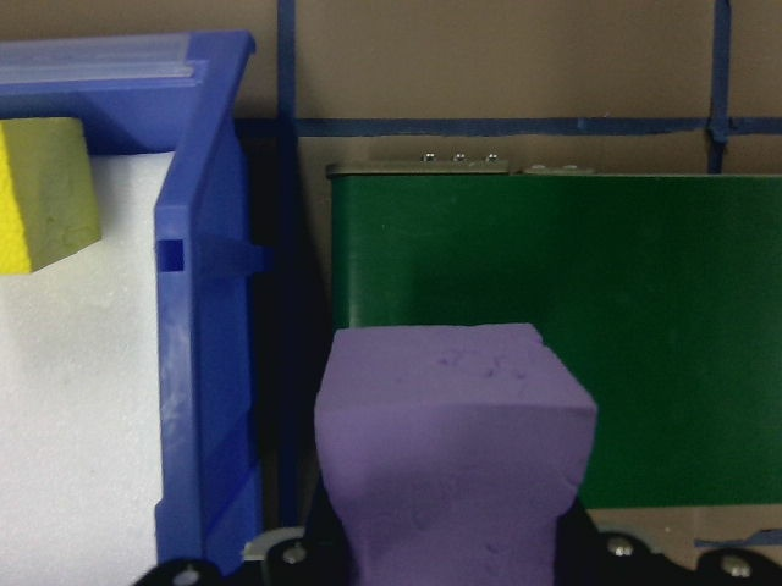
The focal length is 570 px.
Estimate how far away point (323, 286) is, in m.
0.319
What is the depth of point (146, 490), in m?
0.287
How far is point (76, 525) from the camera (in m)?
0.287
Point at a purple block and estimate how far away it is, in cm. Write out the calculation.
Location: (455, 430)
Edge pixels: (319, 454), (588, 454)
Size in the image = 588 - 319 = 269 px
Physical size: about 5.9 cm
Depth = focal length * physical size / size in the image = 570 * 5.9 / 269 = 12.5 cm
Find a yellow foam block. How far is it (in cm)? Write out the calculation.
Location: (50, 220)
Edge pixels: (50, 119), (50, 263)
Size in the image = 263 - 119 = 144 px
Physical size: about 6.3 cm
Depth = focal length * physical size / size in the image = 570 * 6.3 / 144 = 24.9 cm
